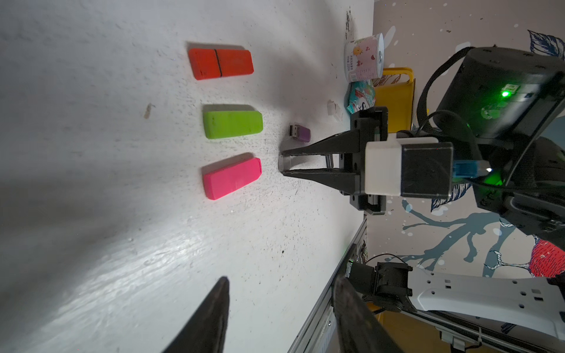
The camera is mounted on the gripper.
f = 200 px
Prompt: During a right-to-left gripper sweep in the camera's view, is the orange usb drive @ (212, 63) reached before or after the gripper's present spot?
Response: after

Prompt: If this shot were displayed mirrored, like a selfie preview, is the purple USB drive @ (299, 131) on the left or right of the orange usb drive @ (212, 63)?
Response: left

